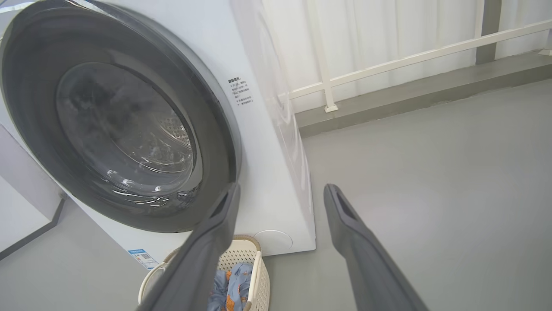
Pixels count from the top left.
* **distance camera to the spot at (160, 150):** 50.9 cm
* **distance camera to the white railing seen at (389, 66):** 113.5 cm
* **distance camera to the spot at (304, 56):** 118.9 cm
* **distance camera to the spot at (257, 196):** 49.9 cm
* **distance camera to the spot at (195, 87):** 31.6 cm
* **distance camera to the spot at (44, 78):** 36.7 cm
